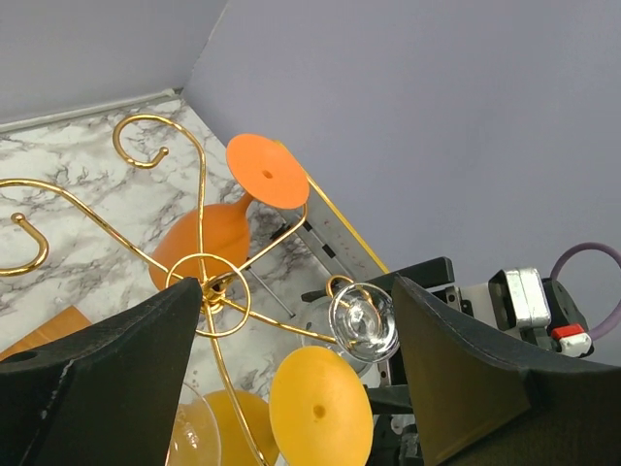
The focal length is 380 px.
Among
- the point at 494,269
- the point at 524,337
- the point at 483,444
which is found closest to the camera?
the point at 483,444

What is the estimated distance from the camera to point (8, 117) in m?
0.55

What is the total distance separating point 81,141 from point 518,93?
678 millimetres

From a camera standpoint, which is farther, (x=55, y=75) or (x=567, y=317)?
(x=55, y=75)

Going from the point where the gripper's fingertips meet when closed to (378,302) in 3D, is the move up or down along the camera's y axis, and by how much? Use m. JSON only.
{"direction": "down", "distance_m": 0.028}

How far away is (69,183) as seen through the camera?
55.8 cm

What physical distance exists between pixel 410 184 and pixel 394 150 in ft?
0.23

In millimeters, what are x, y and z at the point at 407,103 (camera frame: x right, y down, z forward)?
(157, -226, 637)

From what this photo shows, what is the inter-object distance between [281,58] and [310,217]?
0.32m

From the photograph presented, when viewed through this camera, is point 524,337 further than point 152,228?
No

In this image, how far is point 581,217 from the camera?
58.7 centimetres

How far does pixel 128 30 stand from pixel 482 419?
0.71m

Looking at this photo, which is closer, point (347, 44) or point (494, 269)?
point (347, 44)

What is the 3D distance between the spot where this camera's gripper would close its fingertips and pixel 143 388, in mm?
67

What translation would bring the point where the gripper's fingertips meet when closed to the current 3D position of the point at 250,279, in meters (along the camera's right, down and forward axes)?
(-0.105, 0.055, 0.529)

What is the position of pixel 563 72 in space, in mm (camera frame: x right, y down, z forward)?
(343, -227, 516)

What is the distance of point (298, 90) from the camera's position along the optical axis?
2.361 ft

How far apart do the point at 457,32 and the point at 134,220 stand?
0.57 meters

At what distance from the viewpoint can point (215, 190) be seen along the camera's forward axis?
2.406 ft

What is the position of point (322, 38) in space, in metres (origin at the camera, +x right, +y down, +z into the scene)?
(0.015, -0.345, 0.655)

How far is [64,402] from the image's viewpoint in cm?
6.7

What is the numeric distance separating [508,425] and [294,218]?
0.62 m

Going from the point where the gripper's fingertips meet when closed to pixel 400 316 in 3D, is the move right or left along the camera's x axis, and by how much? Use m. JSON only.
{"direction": "right", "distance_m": 0.038}

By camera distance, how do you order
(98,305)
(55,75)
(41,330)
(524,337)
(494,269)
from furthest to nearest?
(494,269), (55,75), (98,305), (41,330), (524,337)

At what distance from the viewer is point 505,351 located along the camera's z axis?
0.251 ft

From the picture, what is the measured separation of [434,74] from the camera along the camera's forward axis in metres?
0.59

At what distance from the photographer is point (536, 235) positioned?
631mm
